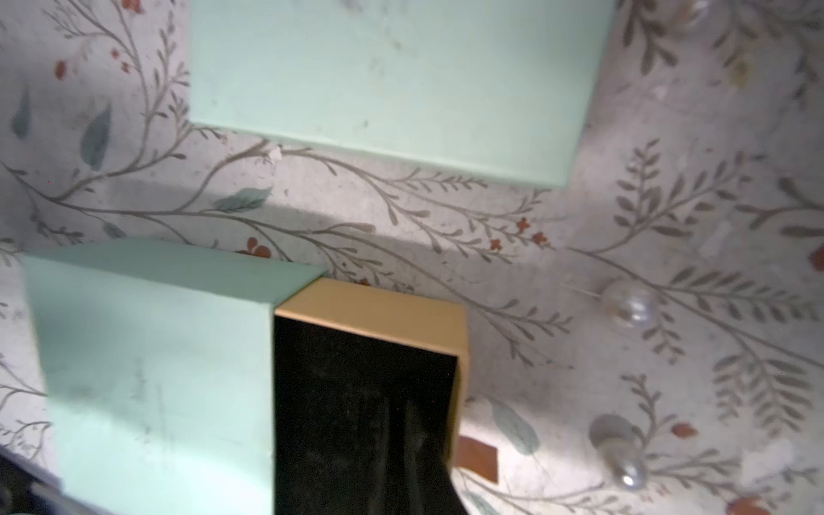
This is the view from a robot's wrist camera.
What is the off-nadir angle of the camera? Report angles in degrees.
Around 17°
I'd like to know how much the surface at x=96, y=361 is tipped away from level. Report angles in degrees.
Around 4°
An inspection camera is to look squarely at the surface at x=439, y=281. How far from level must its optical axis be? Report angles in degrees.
Around 90°
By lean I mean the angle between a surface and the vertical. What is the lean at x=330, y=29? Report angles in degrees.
Around 89°
